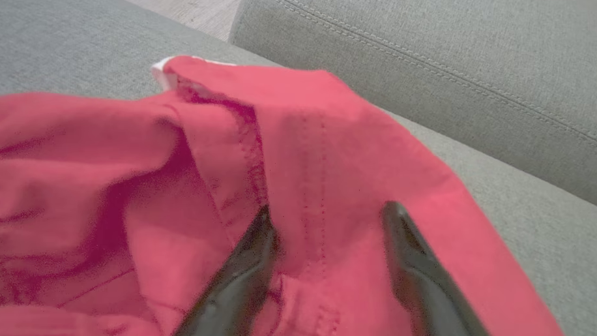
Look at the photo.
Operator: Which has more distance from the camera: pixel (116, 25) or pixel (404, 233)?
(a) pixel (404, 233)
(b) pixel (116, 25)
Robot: (b) pixel (116, 25)
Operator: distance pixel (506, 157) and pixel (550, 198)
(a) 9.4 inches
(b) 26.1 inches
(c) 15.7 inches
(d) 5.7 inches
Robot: (d) 5.7 inches
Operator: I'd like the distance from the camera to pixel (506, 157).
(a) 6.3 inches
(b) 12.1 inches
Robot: (b) 12.1 inches
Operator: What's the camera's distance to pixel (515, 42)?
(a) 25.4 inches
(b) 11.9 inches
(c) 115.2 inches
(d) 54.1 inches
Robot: (b) 11.9 inches
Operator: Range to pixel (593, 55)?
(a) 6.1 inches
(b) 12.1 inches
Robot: (b) 12.1 inches
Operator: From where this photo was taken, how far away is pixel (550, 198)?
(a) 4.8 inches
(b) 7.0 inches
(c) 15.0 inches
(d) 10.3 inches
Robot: (b) 7.0 inches
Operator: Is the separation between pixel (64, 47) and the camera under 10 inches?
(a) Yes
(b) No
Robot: (a) Yes
